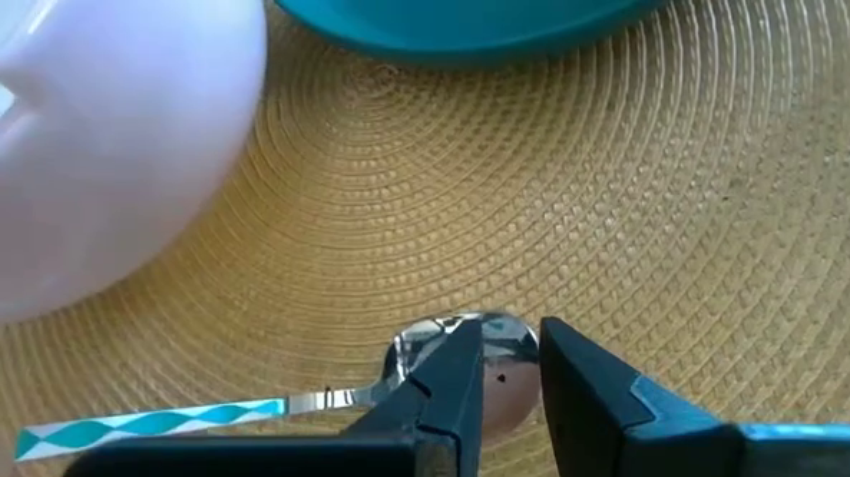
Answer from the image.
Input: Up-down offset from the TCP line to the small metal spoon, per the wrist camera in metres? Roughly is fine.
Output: 0.05 down
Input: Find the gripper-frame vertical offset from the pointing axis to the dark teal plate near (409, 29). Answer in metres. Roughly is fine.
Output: 0.07 up
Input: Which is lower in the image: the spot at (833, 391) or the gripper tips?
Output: the spot at (833, 391)
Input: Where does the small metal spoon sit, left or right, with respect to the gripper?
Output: left
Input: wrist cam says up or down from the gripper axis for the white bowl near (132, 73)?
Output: up
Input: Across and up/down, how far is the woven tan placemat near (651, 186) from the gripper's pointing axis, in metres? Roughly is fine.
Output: 0.04 to the right; 0.03 up
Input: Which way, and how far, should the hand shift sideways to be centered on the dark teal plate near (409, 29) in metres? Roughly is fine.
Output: 0.03 to the left
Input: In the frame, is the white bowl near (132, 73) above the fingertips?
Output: yes
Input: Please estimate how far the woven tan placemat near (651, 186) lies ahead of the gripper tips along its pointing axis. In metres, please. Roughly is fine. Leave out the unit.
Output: 0.04
